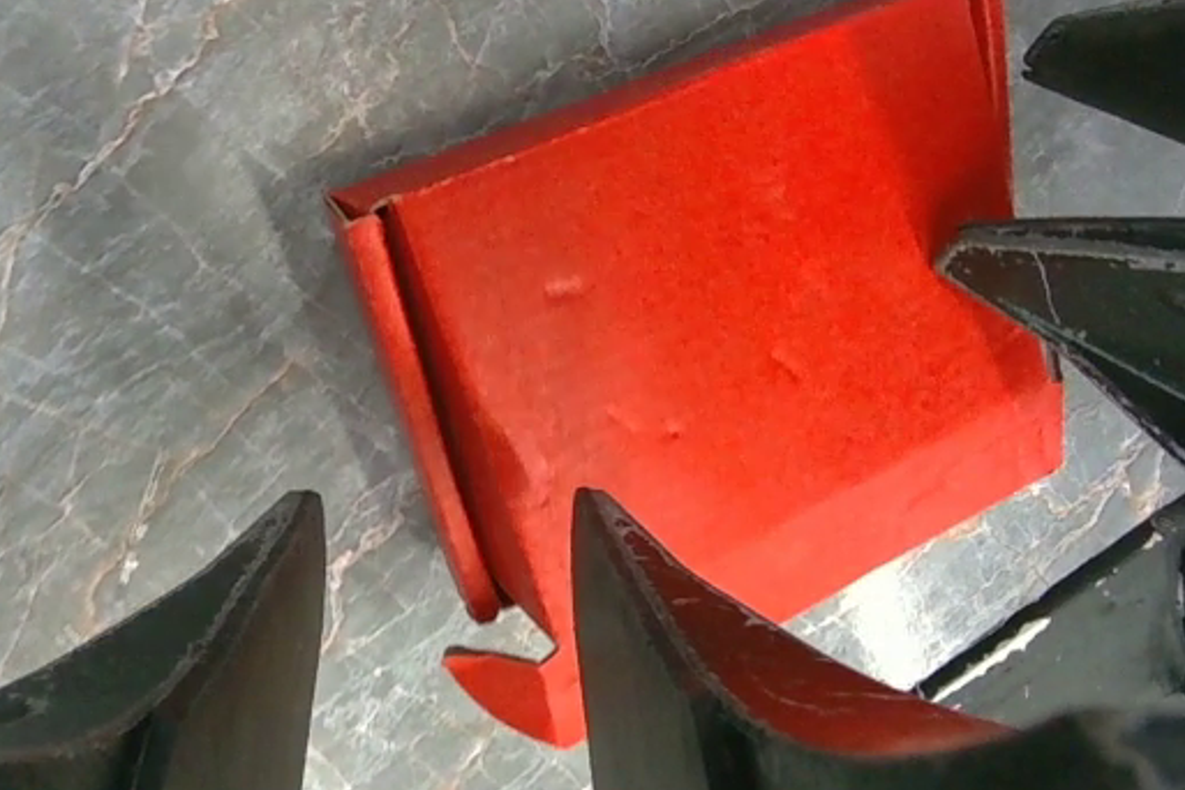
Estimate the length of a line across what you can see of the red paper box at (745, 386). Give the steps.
Physical span ~ 10.3 cm
Edge pixels: (635, 84), (822, 596)
Apparent span = sqrt((822 - 635)**2 + (596 - 84)**2) = 545 px
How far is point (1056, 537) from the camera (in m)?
0.279
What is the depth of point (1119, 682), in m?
0.311
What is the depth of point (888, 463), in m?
0.192
